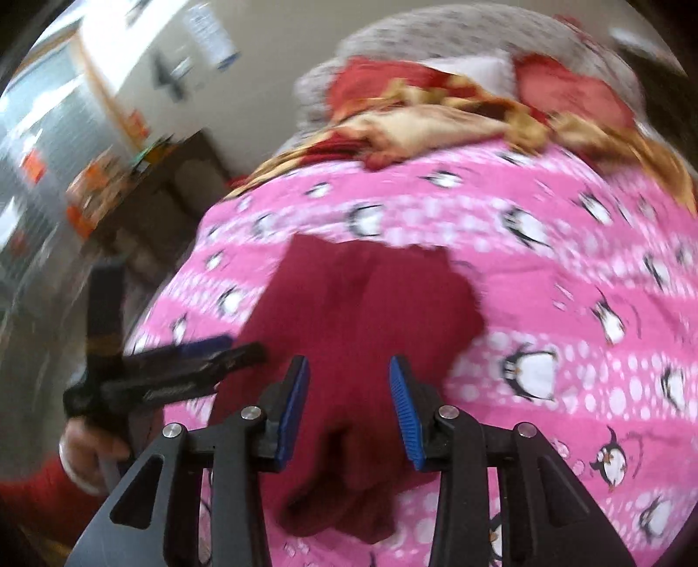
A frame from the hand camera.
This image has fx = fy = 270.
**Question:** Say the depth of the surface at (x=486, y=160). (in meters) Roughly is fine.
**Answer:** 0.28 m

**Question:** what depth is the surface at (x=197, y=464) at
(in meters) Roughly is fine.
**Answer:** 0.06 m

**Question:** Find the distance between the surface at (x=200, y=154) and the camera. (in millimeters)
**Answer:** 1467 mm

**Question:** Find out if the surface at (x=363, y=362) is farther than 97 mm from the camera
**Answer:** yes

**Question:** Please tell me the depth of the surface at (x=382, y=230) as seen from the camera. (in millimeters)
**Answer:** 308 mm

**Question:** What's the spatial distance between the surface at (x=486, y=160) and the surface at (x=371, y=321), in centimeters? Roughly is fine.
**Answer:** 26 cm

